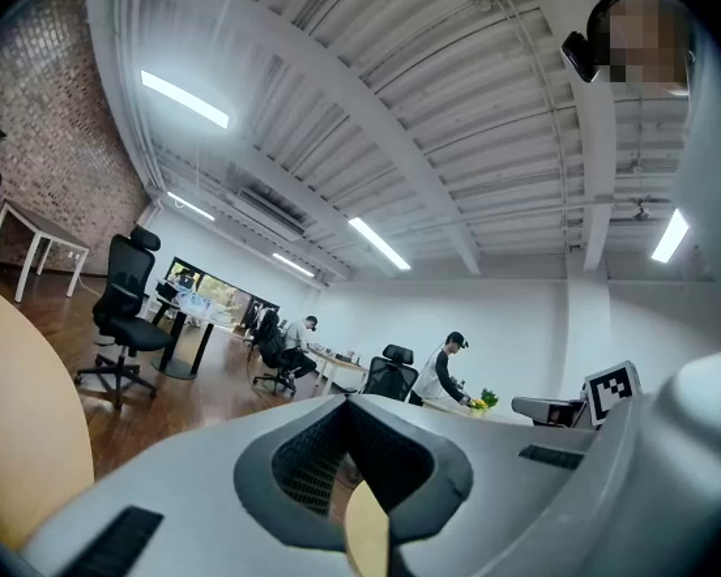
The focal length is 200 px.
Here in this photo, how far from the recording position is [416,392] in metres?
2.038

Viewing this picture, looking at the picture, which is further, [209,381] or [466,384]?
[466,384]

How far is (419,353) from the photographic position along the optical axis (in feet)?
10.009

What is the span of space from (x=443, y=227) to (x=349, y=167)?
1326 mm

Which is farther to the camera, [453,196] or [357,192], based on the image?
[357,192]

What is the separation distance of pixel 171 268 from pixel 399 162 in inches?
201.91

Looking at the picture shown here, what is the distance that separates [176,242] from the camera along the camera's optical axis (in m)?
3.485

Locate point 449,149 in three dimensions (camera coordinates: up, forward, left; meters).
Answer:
(1.306, 1.565, -0.853)

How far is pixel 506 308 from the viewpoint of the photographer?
2398 millimetres

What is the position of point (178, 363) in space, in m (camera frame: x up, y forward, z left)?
(-0.867, 1.667, 2.086)

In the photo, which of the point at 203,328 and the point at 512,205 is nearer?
the point at 512,205

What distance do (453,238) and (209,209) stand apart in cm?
498.6

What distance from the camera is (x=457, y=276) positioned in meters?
3.069

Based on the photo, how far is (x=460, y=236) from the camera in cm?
228.0

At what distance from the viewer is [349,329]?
4.393m

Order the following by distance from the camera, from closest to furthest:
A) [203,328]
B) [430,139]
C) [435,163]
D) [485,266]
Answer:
[430,139] < [435,163] < [485,266] < [203,328]

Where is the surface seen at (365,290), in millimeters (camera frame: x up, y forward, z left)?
(-45, 4572, -106)

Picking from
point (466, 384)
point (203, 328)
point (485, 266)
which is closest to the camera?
point (466, 384)

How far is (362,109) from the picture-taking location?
124.0cm

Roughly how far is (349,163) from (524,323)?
9.668 feet

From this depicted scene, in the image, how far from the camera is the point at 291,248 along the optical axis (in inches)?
175.85

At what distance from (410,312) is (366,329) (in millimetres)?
1050

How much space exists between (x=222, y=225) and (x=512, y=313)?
5.759 meters
